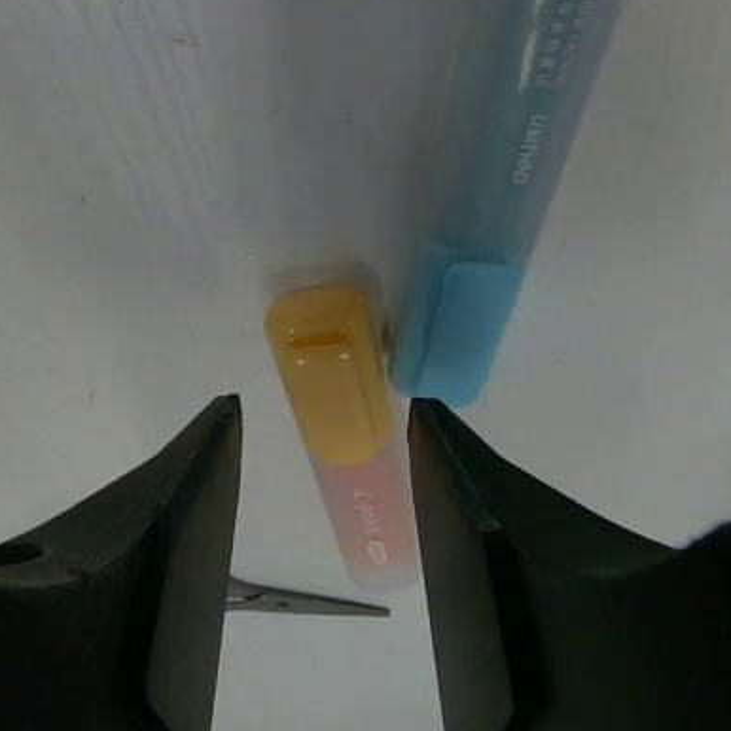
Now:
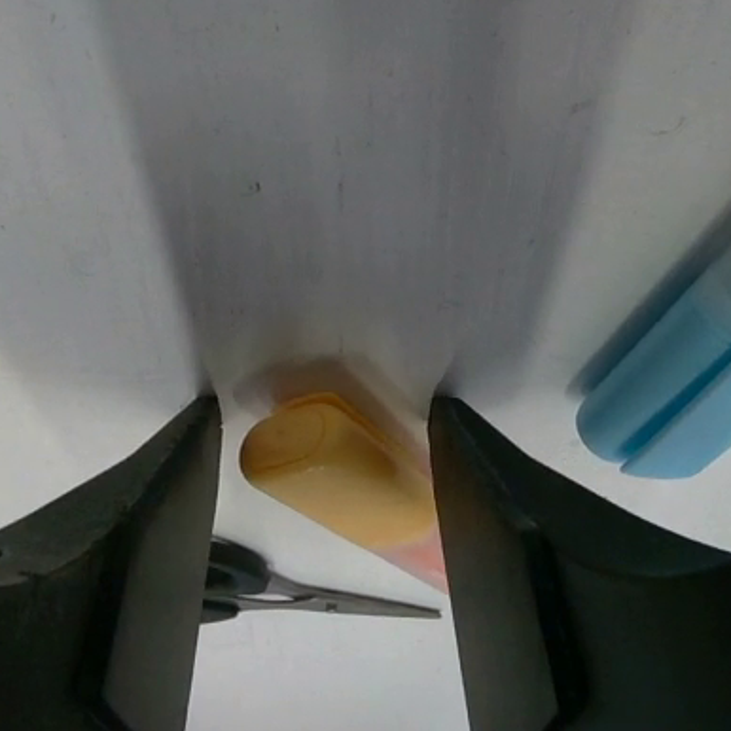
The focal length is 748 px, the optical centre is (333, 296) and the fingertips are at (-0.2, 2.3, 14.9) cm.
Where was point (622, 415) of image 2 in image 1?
[403, 357]
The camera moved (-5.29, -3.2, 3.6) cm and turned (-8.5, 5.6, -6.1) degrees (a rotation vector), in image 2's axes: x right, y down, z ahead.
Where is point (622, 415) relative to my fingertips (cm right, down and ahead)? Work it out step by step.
In image 1: (403, 357)
Lens distortion: small
Corrected for the turn = (403, 357) rotated by (8.5, -5.6, 6.1) degrees = (329, 249)
Shift in x = 329 − 622 = -293 px
Pixels from centre = 329 − 333 = -4 px
Depth = (focal length × move right − pixels from centre × move ahead) / shift = (748 × (-5.29) − (-4) × 3.6) / (-293) = (-3956.92 − (-14.4)) / (-293) = -3942.52 / (-293) = 13.5 cm
Right of the camera = (x − centre x) × depth / focal length = (622 − 333) × 13.5 / 748 = 5.2 cm
Down from the camera = (y − centre y) × depth / focal length = (415 − 296) × 13.5 / 748 = 2.1 cm
From the fingertips = (right, down, depth) − fingertips = (5.2, 2.1, 13.5) − (-0.2, 2.3, 14.9) = (5.4, -0.2, -1.4) cm
Would closing now pinch that exact spot? no
